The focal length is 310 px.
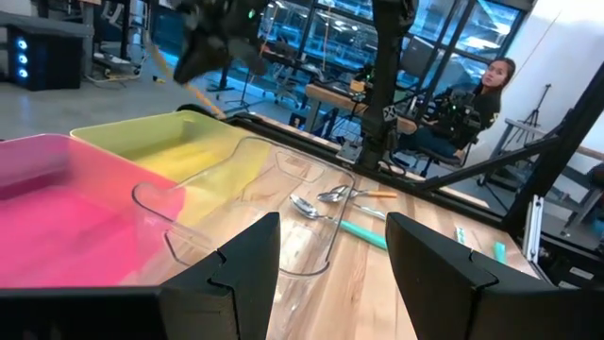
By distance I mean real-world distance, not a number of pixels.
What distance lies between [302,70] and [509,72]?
2271 millimetres

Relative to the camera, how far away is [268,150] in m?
0.53

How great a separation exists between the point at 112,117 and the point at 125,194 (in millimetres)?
2690

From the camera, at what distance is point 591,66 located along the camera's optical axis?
3.61 meters

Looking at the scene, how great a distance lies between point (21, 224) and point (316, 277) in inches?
12.35

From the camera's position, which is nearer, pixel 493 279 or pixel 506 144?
pixel 493 279

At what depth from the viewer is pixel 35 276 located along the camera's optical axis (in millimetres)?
258

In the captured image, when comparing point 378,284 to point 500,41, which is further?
point 500,41

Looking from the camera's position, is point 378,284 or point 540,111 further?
point 540,111

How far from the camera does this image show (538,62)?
3785 millimetres

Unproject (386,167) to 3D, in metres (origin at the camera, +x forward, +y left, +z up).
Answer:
(0.790, -0.210, 0.014)

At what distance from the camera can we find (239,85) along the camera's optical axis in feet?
13.79

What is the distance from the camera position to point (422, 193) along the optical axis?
732 millimetres

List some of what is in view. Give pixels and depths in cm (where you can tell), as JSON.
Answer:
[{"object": "slim handle", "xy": [205, 100]}, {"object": "yellow tray", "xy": [179, 144], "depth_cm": 58.0}]

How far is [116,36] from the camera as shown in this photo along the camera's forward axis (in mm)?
3682

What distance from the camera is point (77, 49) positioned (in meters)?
2.77

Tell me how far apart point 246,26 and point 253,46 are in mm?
28

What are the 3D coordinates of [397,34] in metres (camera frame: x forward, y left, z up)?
(0.592, -0.180, 0.269)
